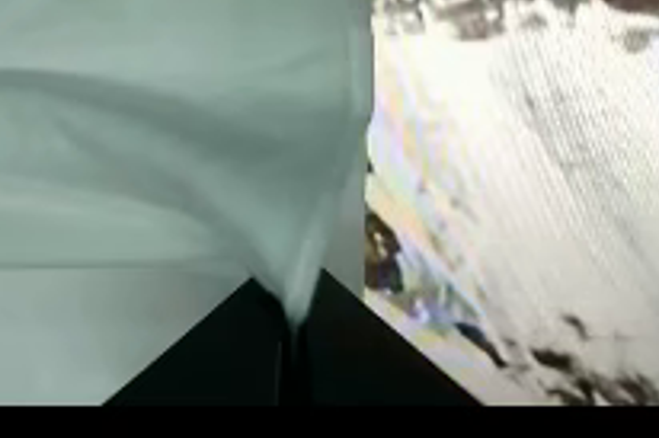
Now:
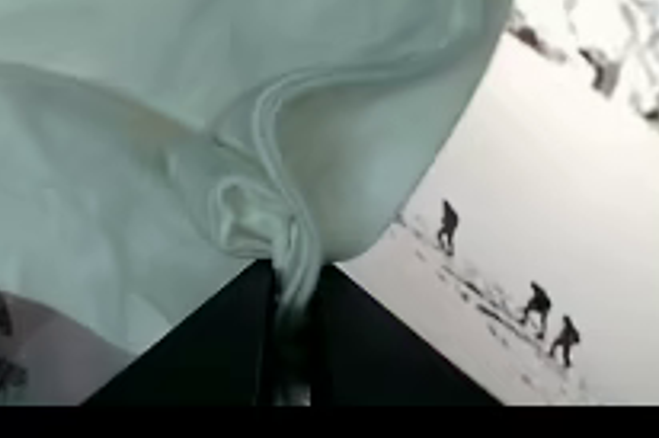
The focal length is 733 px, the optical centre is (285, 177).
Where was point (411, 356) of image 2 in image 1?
on the gripper
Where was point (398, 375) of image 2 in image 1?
on the gripper
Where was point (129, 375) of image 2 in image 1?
on the gripper
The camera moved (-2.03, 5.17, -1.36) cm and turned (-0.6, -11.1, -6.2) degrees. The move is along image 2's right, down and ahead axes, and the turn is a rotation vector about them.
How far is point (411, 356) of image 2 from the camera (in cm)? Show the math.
In image 1: it moves with the camera, so can't triangulate
Depth ≈ 14.2 cm
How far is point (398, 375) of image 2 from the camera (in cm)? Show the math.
In image 1: it moves with the camera, so can't triangulate
Depth ≈ 13.4 cm
